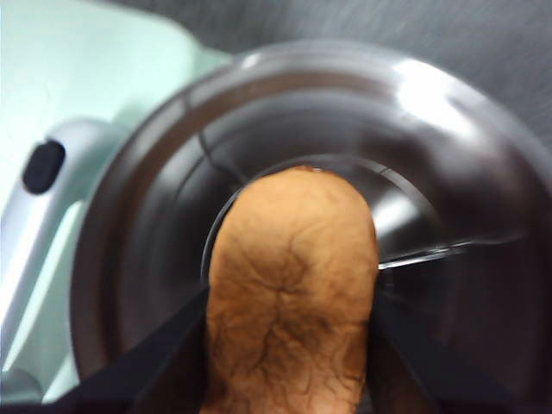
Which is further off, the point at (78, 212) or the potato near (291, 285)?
The point at (78, 212) sits farther back.
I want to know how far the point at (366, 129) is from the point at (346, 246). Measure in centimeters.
Best guess: 5.5 centimeters.
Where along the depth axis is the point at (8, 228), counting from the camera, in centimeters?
It's 15.5 centimeters away.
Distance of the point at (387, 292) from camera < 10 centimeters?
no
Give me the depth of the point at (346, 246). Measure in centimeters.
Roughly 10.1 centimeters.
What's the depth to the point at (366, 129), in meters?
Somewhere near 0.138 meters.
